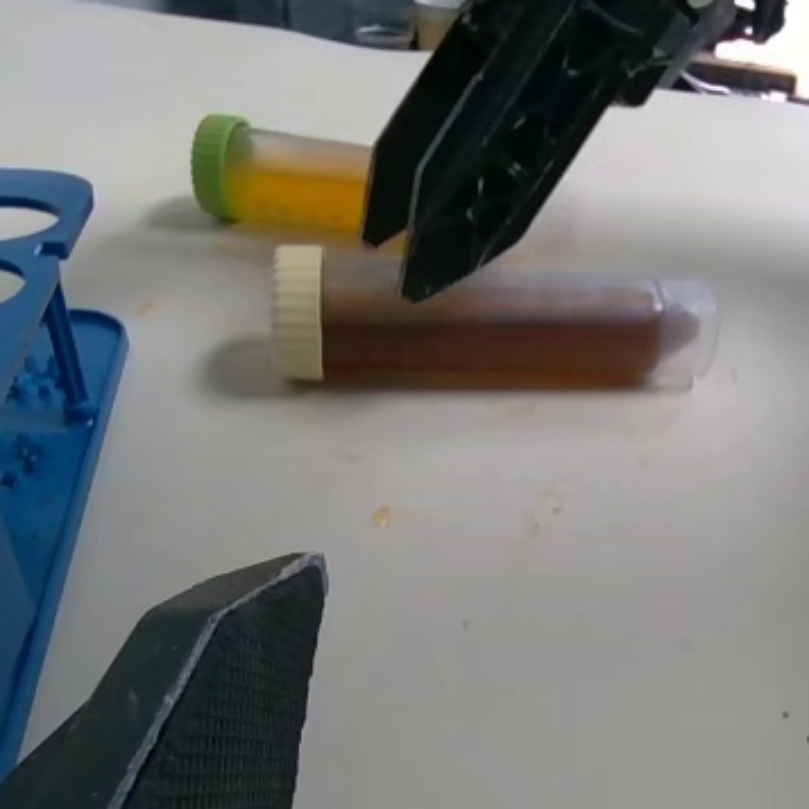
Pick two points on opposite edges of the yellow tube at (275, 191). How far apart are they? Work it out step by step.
Real span ≈ 3.5 cm
Opposite edges: (265, 235), (290, 134)
Span in pixels = √((290 - 265)² + (235 - 134)²) = 104 px
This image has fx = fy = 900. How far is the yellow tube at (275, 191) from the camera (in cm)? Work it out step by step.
Depth = focal length · real span / span in pixels = 900 · 3.5 / 104 = 30.3 cm
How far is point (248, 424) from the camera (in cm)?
22.1
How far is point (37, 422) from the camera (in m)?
0.20
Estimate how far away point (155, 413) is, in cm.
22.0
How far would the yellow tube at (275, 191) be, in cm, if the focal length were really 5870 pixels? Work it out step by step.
Depth = focal length · real span / span in pixels = 5870 · 3.5 / 104 = 197.5 cm
